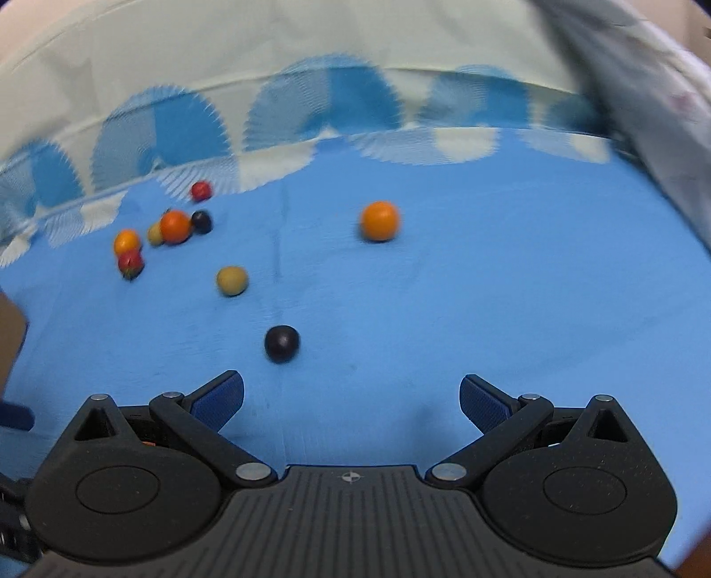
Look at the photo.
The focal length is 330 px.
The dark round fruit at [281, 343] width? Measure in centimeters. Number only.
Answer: 2.4
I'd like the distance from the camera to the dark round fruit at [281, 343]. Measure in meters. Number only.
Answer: 0.212
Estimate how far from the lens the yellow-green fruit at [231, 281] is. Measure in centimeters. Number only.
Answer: 26.1
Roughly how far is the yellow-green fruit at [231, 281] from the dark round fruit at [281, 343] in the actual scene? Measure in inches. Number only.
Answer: 3.3
